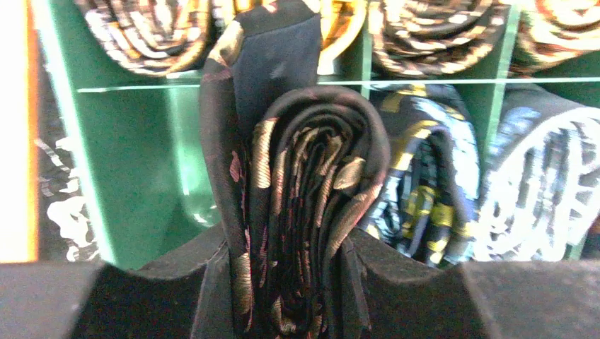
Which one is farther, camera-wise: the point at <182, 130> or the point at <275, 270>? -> point at <182, 130>
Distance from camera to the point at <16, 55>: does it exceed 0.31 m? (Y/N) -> N
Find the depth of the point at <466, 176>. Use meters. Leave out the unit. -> 0.136
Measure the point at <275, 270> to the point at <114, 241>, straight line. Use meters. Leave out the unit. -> 0.120
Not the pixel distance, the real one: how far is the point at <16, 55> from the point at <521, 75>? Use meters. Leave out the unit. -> 0.269
